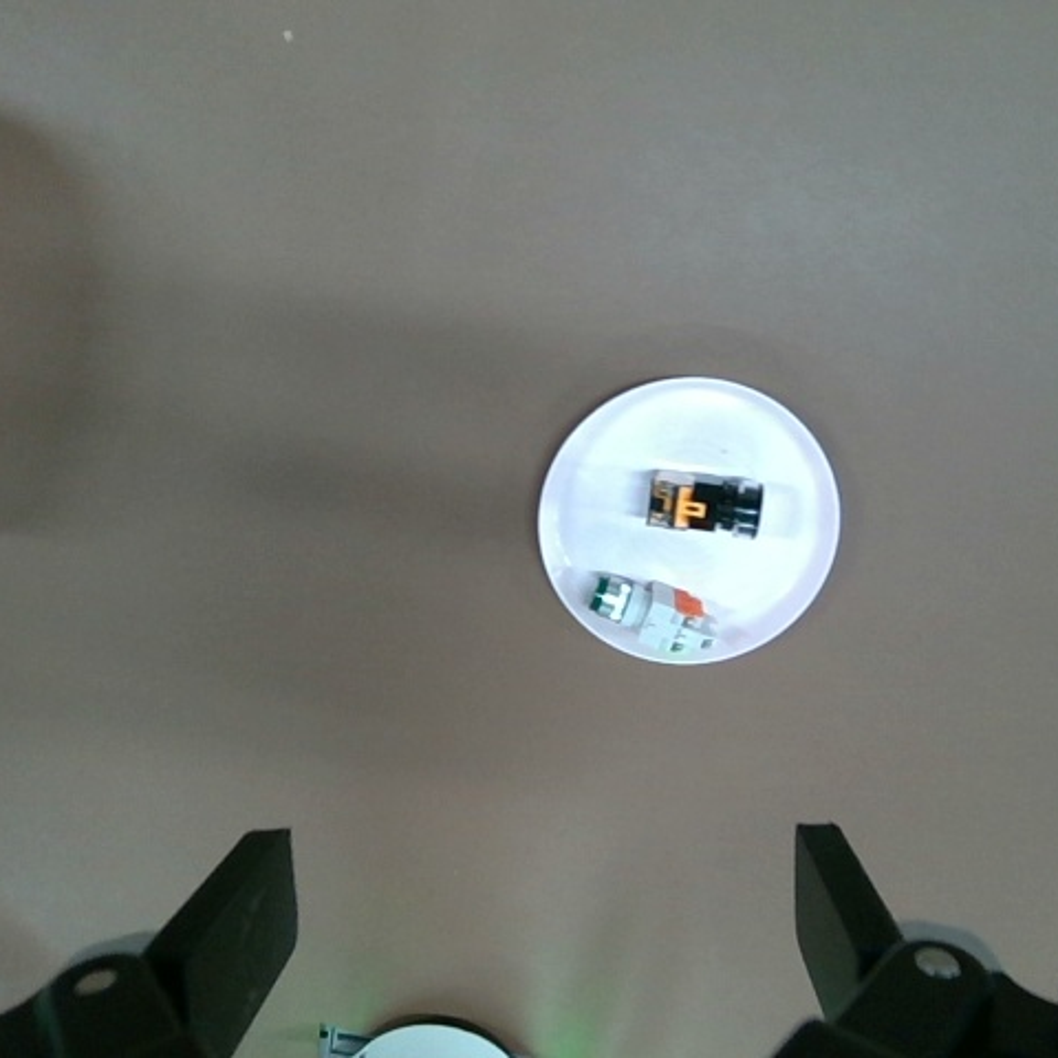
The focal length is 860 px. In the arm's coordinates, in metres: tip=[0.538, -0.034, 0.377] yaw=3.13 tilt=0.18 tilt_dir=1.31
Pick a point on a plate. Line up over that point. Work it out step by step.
Plate: pixel (715, 428)
Where the gripper would land: (603, 451)
Offset right in the picture ≈ 0.069 m
Offset up in the picture ≈ 0.015 m
Picture right, in the arm's axes = (cos(yaw), sin(yaw)) = (cos(3.13), sin(3.13)) = (-1.000, 0.012)
Picture up, in the arm's axes = (-sin(yaw), cos(yaw)) = (-0.012, -1.000)
Move = offset right × picture right + offset up × picture up = 0.069 × (-1.000, 0.012) + 0.015 × (-0.012, -1.000) = (-0.069, -0.014) m
New position = tip + move = (0.538, -0.034) + (-0.069, -0.014) = (0.469, -0.048) m
Length of the move = √((-0.069)² + (-0.014)²) = 0.070 m
Already lined up (within 0.02 m)? 0.070 ≥ 0.02, so no
